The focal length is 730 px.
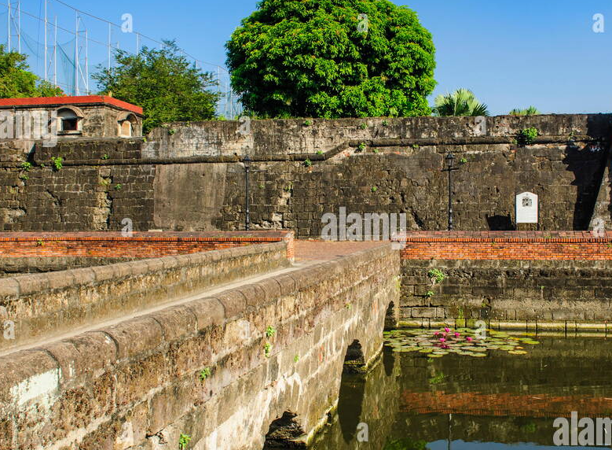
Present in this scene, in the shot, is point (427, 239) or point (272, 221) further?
point (272, 221)

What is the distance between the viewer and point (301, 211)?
19824 mm

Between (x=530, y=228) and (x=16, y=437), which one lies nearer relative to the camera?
(x=16, y=437)

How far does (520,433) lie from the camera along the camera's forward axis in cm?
794

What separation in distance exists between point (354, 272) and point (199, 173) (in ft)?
41.0

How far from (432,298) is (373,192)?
6.34 meters

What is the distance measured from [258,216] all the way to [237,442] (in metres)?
15.5

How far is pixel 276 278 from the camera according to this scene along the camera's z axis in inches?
233

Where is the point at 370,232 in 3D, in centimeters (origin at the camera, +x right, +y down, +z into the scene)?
(171, 20, 1930)

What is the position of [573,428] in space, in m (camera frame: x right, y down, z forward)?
(3.04, 2.30, 8.01)

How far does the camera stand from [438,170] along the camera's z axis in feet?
63.0

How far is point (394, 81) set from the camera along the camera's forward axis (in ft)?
88.4

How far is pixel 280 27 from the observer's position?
84.6 ft

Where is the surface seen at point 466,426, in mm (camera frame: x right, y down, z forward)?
(1843, 2310, 8226)

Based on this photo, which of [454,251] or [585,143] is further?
[585,143]

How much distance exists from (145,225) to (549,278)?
11.9m

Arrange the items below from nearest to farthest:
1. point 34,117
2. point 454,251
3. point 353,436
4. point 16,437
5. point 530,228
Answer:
point 16,437
point 353,436
point 454,251
point 530,228
point 34,117

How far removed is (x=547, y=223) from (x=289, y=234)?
377 inches

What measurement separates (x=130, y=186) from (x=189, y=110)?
1955 cm

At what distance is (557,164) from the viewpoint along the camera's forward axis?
1851cm

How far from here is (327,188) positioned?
64.7 ft

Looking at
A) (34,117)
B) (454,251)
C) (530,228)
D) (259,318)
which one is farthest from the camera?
(34,117)

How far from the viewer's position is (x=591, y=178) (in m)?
18.2
